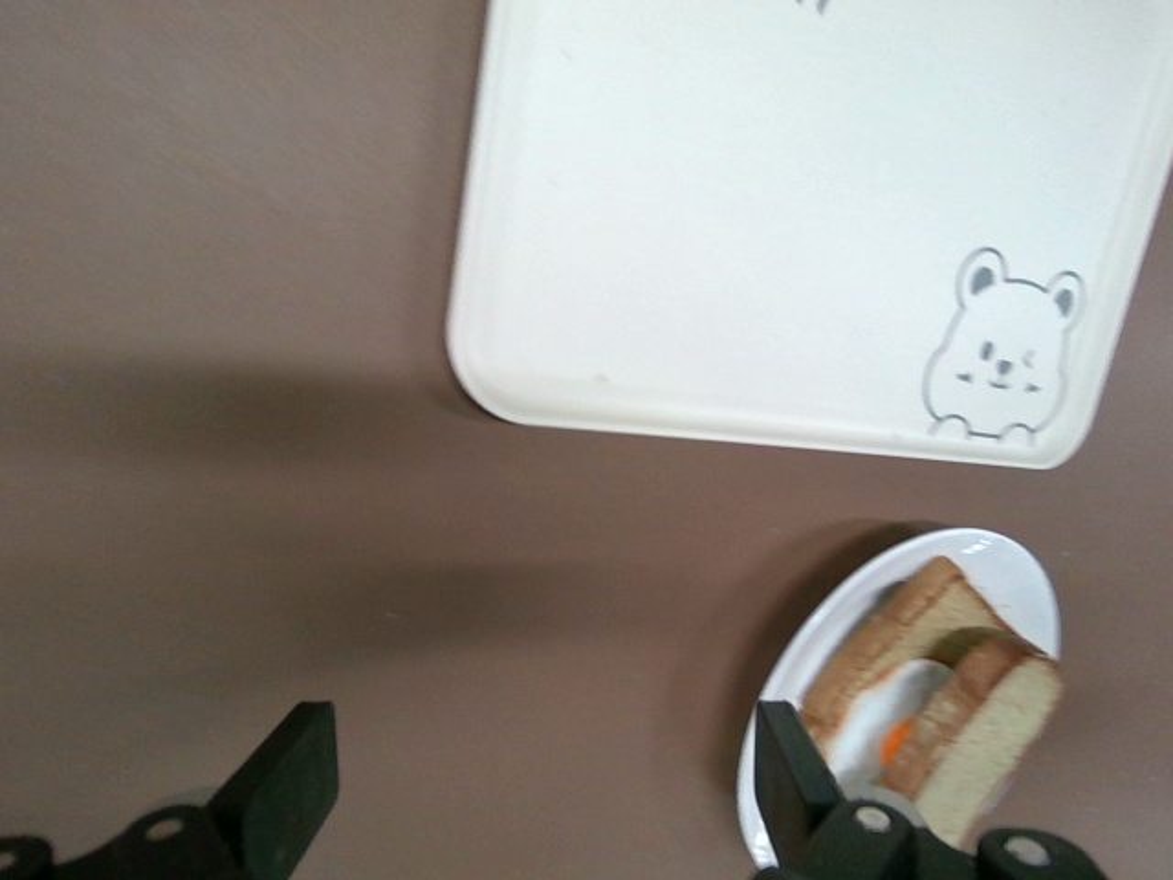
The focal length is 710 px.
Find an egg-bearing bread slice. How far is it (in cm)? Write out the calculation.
Location: (972, 734)
Opposite edges: (920, 809), (1024, 640)
Span in pixels = √((1024 − 920)² + (809 − 640)²) = 198 px
Real span ≈ 9.7 cm
Distance = focal length × real span ÷ span in pixels = 710 × 9.7 ÷ 198 = 34.8 cm
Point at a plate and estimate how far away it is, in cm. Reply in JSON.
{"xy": [999, 567], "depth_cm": 38.0}
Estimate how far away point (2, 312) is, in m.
0.21
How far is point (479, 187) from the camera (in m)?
0.25
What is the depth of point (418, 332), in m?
0.26
